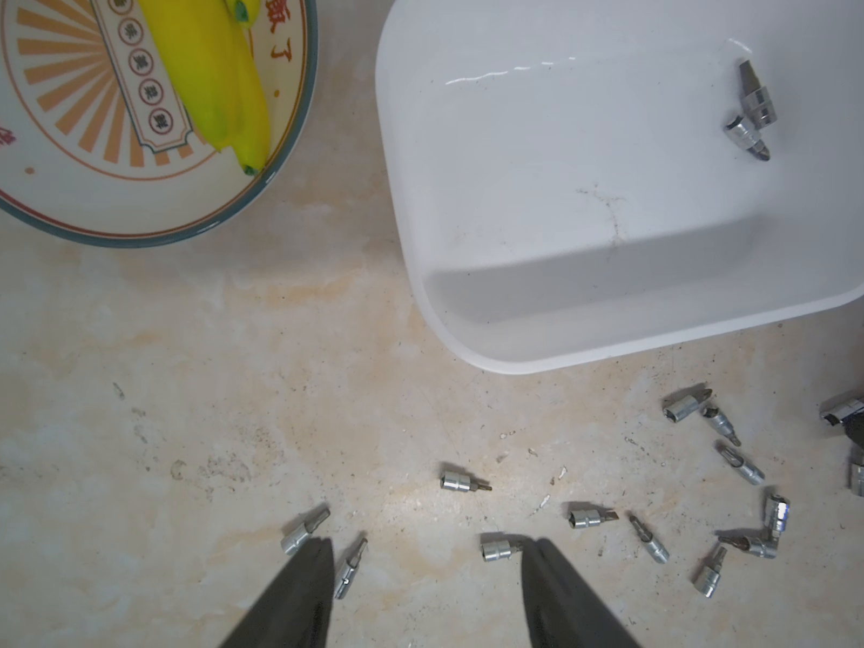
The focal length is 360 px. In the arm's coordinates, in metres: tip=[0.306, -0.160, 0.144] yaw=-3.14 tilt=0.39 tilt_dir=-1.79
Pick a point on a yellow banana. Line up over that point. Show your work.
Yellow banana: at (216, 83)
Where the gripper would land: (394, 402)
Error right in the picture ≈ -0.072 m
Error up in the picture ≈ 0.138 m
Picture right, in the arm's axes = (cos(yaw), sin(yaw)) = (cos(-3.14), sin(-3.14)) = (-1.000, -0.002)
Picture up, in the arm's axes = (-sin(yaw), cos(yaw)) = (0.002, -1.000)
Move = error right × picture right + error up × picture up = -0.072 × (-1.000, -0.002) + 0.138 × (0.002, -1.000) = (0.072, -0.138) m
Goal = tip + move = (0.306, -0.160) + (0.072, -0.138) = (0.378, -0.298) m
Length of the move = √(0.072² + (-0.138)²) = 0.156 m
Lined up before moving (within 0.02 m)? 0.156 ≥ 0.02, so no
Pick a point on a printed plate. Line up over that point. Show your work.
Printed plate: at (54, 140)
Where the gripper would land: (394, 402)
Error right in the picture ≈ -0.180 m
Error up in the picture ≈ 0.138 m
Picture right, in the arm's axes = (cos(yaw), sin(yaw)) = (cos(-3.14), sin(-3.14)) = (-1.000, -0.002)
Picture up, in the arm's axes = (-sin(yaw), cos(yaw)) = (0.002, -1.000)
Move = error right × picture right + error up × picture up = -0.180 × (-1.000, -0.002) + 0.138 × (0.002, -1.000) = (0.180, -0.138) m
Goal = tip + move = (0.306, -0.160) + (0.180, -0.138) = (0.486, -0.298) m
Length of the move = √(0.180² + (-0.138)²) = 0.227 m
Lined up before moving (within 0.02 m)? 0.227 ≥ 0.02, so no
